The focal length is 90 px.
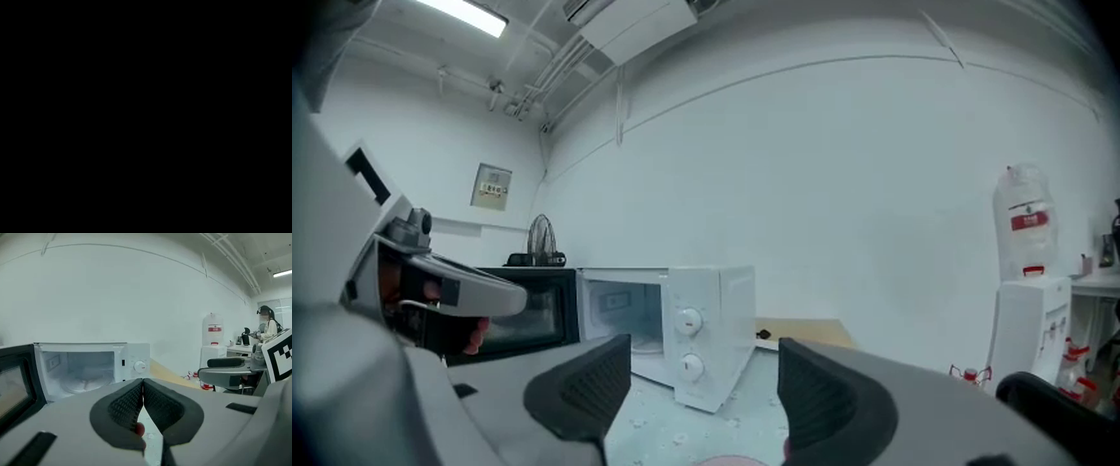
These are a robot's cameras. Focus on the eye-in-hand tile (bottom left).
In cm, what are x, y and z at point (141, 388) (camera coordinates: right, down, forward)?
(-0.5, 4.5, 10.5)

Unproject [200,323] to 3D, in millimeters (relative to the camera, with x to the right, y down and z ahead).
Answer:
(851, -383, 1305)

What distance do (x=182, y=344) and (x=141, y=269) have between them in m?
1.116

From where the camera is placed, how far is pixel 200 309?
1280 millimetres

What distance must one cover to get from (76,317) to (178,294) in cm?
127.0

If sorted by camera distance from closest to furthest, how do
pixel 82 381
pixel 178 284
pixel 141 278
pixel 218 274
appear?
pixel 82 381, pixel 141 278, pixel 178 284, pixel 218 274

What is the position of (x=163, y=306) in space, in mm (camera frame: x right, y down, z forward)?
(223, -522, 1040)

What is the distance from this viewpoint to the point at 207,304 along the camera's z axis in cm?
133.6

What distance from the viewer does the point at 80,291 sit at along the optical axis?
692 millimetres

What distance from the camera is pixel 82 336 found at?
79.0 centimetres

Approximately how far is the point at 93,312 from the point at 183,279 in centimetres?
131.4

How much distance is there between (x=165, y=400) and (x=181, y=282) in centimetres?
151.0

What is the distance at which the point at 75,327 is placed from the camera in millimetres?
750

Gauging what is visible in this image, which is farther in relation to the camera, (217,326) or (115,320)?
(217,326)

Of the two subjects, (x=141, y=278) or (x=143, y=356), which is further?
(x=141, y=278)

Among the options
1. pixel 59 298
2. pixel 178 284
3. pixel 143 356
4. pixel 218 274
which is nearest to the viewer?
pixel 143 356

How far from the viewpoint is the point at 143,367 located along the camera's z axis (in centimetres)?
31.0

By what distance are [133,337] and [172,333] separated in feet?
1.635

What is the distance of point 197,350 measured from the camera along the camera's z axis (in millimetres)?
1348

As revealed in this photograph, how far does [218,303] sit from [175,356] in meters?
1.474

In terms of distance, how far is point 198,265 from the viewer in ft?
3.887

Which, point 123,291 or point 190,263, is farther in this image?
point 190,263

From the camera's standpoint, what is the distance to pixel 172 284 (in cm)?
104.5
